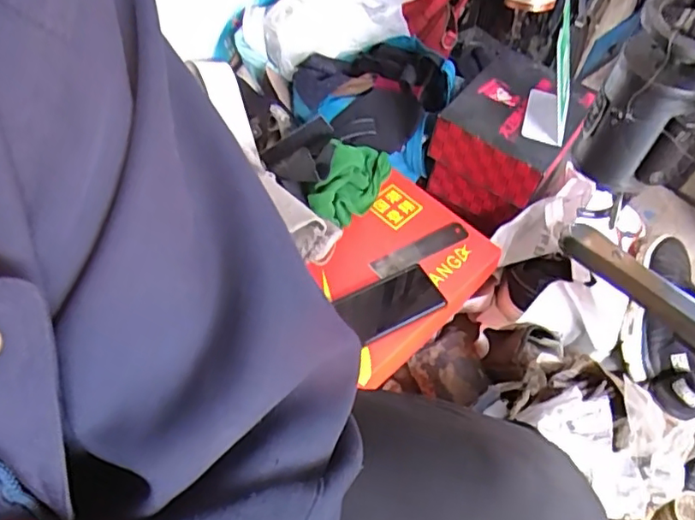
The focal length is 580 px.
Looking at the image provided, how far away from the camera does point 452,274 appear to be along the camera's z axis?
0.78 meters

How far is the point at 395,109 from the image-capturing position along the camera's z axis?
846mm

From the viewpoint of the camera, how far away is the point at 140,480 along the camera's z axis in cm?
20.2

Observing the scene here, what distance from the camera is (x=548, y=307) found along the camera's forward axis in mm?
789

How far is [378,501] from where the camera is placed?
0.33 meters

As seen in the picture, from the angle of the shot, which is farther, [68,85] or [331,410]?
[331,410]

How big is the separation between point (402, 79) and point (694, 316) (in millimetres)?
579

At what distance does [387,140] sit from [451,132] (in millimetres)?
94

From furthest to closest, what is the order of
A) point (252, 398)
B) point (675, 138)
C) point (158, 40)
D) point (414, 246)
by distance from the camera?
1. point (414, 246)
2. point (675, 138)
3. point (252, 398)
4. point (158, 40)

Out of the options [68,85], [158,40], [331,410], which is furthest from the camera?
[331,410]

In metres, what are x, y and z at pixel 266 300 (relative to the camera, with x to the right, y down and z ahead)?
(-0.031, 0.016, 0.226)

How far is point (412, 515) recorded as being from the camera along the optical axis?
320 mm

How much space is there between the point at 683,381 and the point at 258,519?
2.313 ft

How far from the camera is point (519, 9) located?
107.8cm

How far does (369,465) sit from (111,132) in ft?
0.78

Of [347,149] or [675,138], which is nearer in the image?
[675,138]

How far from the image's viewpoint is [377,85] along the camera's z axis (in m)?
0.88

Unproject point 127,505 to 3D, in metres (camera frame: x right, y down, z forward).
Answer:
(-0.078, 0.087, 0.206)

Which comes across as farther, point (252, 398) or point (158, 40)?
point (252, 398)

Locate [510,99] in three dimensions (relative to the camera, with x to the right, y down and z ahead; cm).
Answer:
(23.7, -23.4, 84.7)

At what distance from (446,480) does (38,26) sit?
0.28m

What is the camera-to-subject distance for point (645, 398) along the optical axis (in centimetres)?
67.1

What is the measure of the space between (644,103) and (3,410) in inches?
12.81
